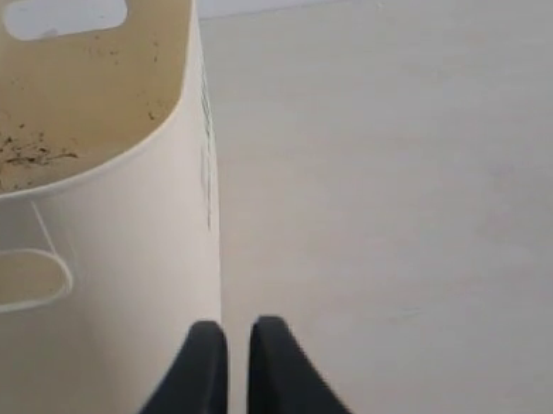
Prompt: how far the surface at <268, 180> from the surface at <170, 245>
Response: The segment joining the surface at <268, 180> and the surface at <170, 245> has a length of 18.5 cm.

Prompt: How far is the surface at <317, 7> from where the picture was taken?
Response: The camera sees the surface at <317, 7> at a depth of 63.1 cm.

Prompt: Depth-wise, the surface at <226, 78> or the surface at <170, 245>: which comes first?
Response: Of the surface at <226, 78> and the surface at <170, 245>, the lower depth value goes to the surface at <170, 245>.

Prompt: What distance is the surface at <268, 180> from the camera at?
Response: The surface at <268, 180> lies at roughly 43.5 cm from the camera.

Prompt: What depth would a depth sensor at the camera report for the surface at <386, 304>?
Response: Along the camera's viewing axis, the surface at <386, 304> is 34.8 cm out.

